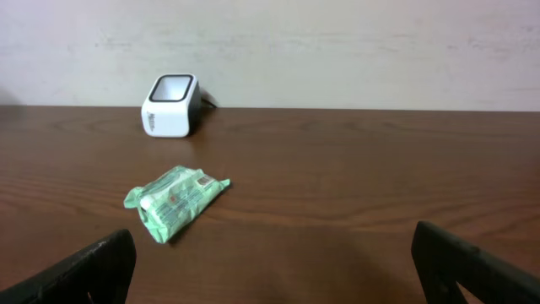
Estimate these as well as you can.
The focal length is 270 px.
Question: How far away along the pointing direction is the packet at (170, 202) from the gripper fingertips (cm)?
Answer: I'd say 18.1 cm.

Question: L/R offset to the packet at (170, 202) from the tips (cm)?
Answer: About 11.0 cm left.

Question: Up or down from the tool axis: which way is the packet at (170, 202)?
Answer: Go down.

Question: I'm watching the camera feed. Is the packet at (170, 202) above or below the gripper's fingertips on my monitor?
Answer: The packet at (170, 202) appears above the gripper's fingertips in the image.

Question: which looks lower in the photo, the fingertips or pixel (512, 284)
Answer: Pixel (512, 284) is lower in the photo.

